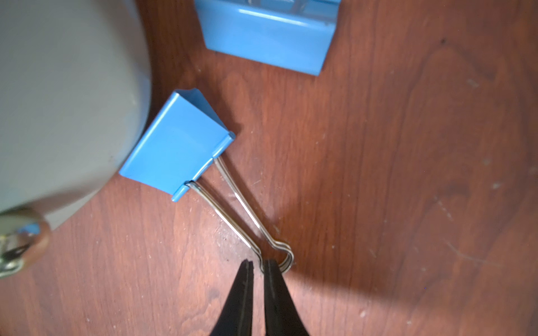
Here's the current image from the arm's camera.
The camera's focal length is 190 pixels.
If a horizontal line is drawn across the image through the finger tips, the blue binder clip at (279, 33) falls above it.
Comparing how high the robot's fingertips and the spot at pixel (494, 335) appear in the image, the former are higher.
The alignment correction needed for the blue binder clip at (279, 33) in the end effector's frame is 0.6 centimeters right and 9.7 centimeters up.
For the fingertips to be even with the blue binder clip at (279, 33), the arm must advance 1.8 centimeters.
